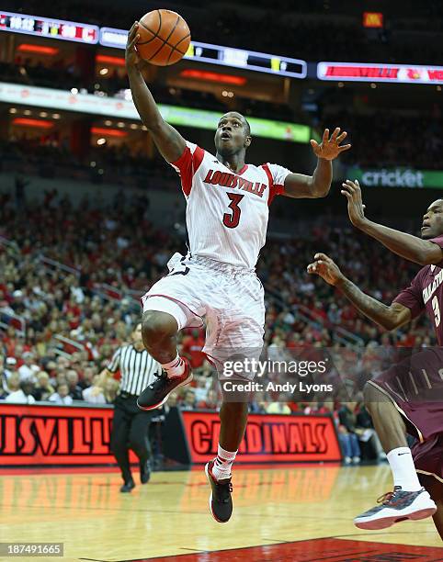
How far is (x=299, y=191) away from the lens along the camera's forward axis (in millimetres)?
7168

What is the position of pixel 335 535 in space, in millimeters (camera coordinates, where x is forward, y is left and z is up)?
(8820, -1112, -2499)

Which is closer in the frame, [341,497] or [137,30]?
[137,30]

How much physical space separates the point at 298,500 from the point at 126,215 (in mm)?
19780

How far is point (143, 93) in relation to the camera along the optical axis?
6352mm

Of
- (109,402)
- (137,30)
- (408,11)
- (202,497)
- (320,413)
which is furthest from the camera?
(408,11)

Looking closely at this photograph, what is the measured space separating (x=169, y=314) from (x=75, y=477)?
8.62m

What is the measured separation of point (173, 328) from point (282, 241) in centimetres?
2773

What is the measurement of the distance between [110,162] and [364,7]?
1605cm

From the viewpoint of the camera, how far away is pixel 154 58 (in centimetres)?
652

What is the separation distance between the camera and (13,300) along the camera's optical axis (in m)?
20.2

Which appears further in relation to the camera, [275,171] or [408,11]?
[408,11]

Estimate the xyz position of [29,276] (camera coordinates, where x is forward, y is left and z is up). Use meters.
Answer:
(21.45, 4.57, 0.10)

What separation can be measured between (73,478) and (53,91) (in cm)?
1963

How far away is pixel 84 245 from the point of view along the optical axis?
1057 inches

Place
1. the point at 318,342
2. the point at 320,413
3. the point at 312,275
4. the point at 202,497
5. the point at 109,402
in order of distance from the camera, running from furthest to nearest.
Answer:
the point at 312,275 → the point at 318,342 → the point at 320,413 → the point at 109,402 → the point at 202,497

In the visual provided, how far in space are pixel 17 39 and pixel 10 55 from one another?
2.67 feet

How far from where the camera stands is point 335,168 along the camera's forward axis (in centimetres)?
3675

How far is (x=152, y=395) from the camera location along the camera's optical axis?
258 inches

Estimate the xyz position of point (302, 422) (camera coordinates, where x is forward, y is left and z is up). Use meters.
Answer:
(18.84, -1.70, -2.97)

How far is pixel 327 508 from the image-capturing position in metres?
11.4

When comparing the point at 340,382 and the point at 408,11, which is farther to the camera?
the point at 408,11

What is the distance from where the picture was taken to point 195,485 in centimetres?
1384
